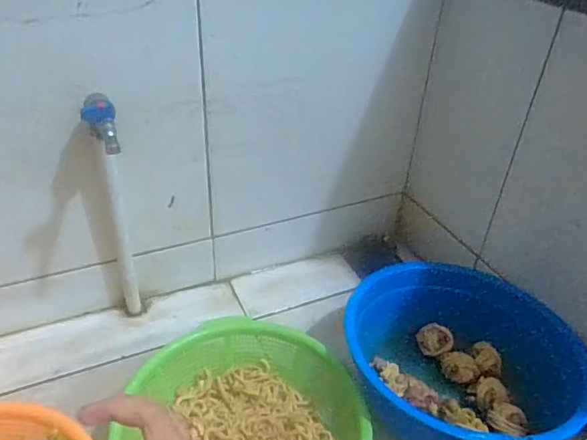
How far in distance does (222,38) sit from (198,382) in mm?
469

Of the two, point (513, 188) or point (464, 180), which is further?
point (464, 180)

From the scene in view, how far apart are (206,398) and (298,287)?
10.65 inches

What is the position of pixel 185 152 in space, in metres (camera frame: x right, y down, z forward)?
(-0.159, -0.100, 0.714)

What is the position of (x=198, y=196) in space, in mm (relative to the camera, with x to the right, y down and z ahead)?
(-151, -38, 774)

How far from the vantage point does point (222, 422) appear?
0.578m

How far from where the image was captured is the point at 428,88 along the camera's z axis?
2.752 ft

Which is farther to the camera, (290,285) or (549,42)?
(290,285)

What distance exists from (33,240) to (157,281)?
0.660 ft

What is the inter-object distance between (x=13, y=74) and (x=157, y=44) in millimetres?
168

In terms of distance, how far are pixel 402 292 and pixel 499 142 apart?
0.282 metres

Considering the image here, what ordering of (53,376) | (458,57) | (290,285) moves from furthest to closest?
(290,285), (458,57), (53,376)

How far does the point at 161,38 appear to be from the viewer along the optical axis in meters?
0.602

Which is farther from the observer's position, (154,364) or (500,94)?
(500,94)

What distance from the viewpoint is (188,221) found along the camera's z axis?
0.787 metres

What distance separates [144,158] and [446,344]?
53.3 centimetres

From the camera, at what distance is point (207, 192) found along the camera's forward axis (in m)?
0.777

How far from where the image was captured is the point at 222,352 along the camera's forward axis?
0.691m

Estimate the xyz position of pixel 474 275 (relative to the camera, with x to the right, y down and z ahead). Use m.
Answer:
(0.287, 0.089, 0.769)

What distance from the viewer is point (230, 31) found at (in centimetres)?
63.8

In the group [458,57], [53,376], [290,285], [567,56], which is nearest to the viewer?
[567,56]

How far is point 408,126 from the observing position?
35.14 inches

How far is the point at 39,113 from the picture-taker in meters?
0.601
